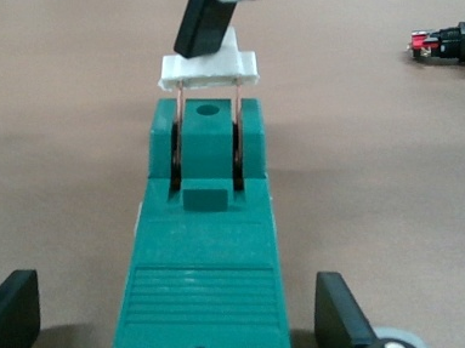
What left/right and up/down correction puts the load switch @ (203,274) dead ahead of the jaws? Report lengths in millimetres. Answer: Roughly 10 mm to the right and 23 mm up.
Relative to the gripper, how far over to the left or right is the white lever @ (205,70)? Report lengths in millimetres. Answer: It comes to 10 mm to the right.
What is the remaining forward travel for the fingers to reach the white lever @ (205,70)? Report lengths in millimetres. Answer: 37 mm ahead.
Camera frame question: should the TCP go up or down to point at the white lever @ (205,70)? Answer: In the picture, up.
